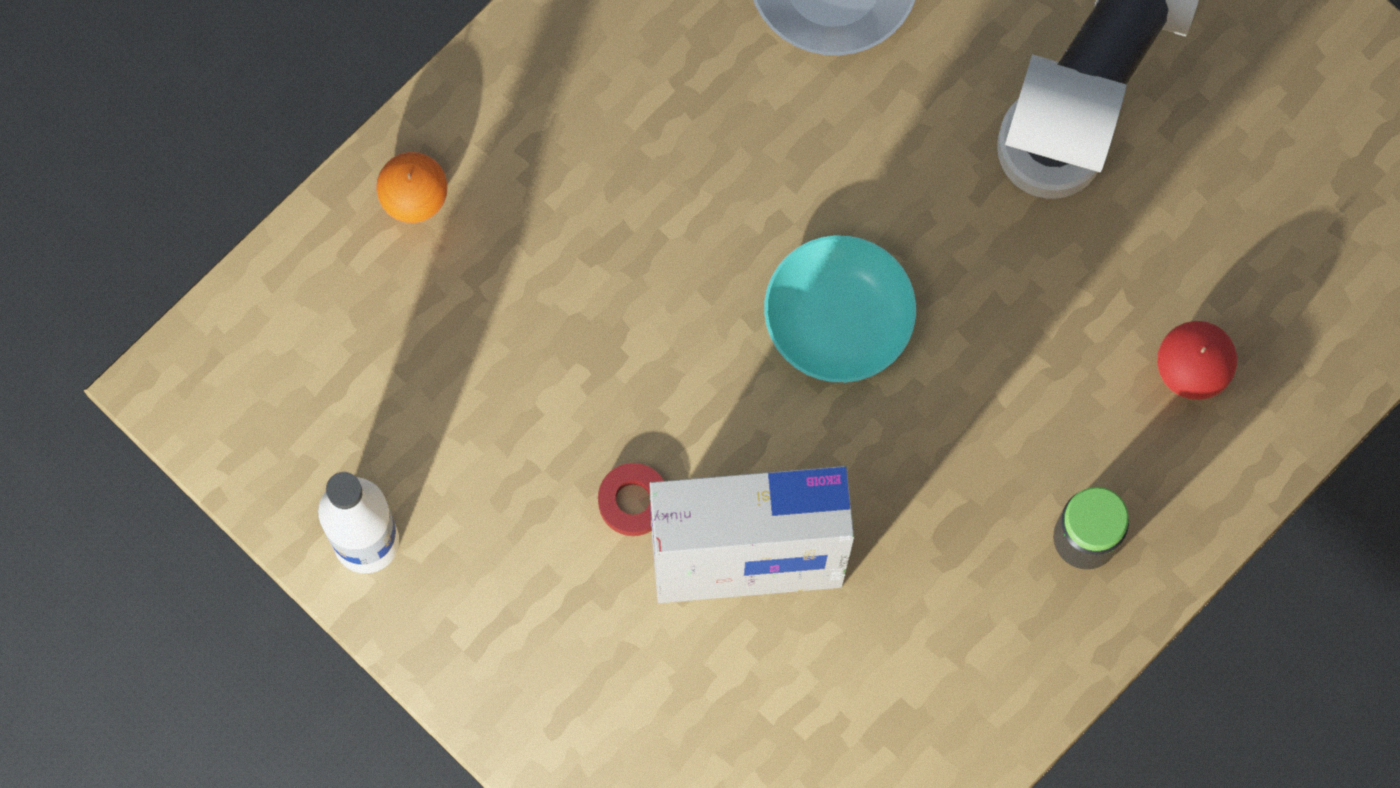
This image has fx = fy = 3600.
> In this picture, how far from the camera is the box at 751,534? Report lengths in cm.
304
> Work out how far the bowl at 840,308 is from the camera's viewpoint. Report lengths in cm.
334
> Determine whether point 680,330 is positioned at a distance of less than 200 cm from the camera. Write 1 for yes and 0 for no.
0
